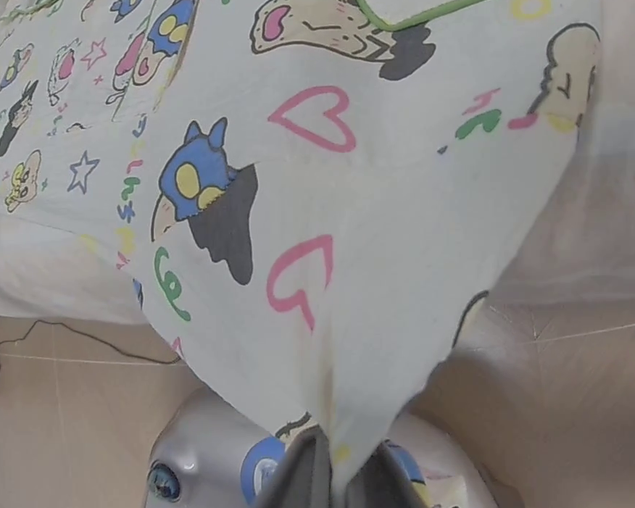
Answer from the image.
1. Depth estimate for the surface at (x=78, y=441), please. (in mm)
Somewhere near 897 mm.
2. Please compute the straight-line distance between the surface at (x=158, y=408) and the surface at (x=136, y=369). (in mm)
110 mm or so.
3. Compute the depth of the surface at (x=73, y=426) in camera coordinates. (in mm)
That's 910 mm.
